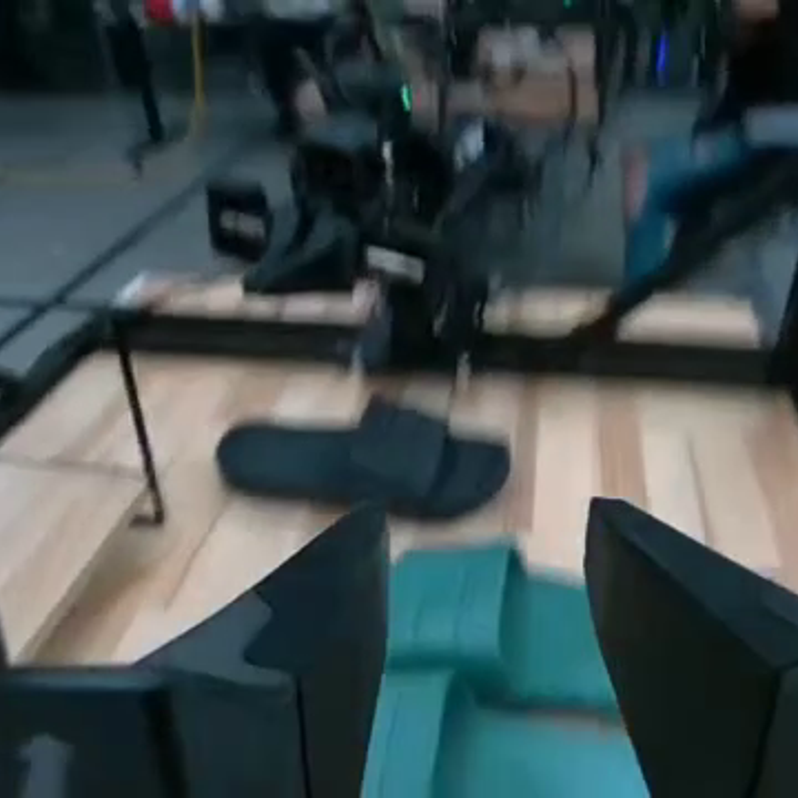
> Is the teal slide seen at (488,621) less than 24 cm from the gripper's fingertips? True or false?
false
